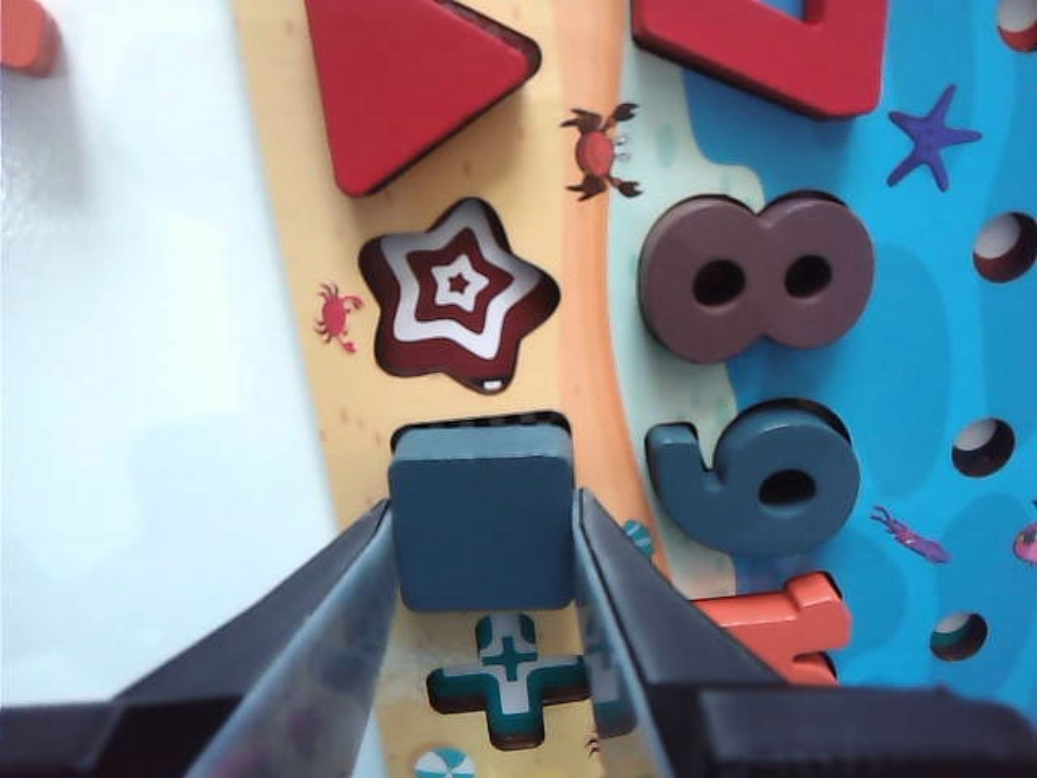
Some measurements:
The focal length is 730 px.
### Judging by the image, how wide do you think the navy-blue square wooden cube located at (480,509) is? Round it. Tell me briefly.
Maybe 3 cm.

